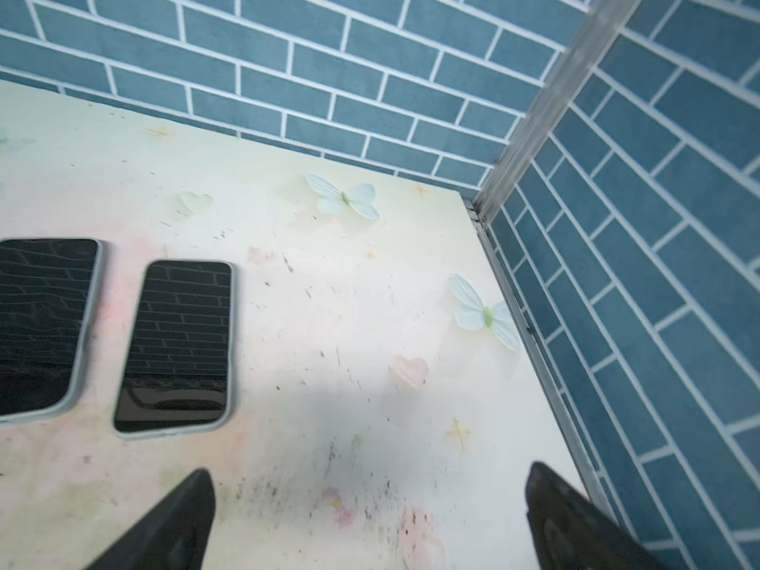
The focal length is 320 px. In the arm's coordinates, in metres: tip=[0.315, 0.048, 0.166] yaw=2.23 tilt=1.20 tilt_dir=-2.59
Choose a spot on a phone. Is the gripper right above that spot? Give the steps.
Phone: pixel (9, 375)
Where the gripper would land: (296, 545)
Offset right in the picture ~ -0.201 m
Offset up in the picture ~ 0.082 m
Picture right, in the arm's axes = (cos(yaw), sin(yaw)) = (cos(2.23), sin(2.23)) = (-0.612, 0.790)
Picture up, in the arm's axes = (-sin(yaw), cos(yaw)) = (-0.790, -0.612)
Move = offset right * picture right + offset up * picture up = -0.201 * (-0.612, 0.790) + 0.082 * (-0.790, -0.612) = (0.058, -0.209) m
Goal = tip + move = (0.315, 0.048) + (0.058, -0.209) = (0.373, -0.161) m
Distance to move = sqrt(0.058**2 + (-0.209)**2) = 0.217 m
Lined up (within 0.02 m)? 0.217 >= 0.02, so no
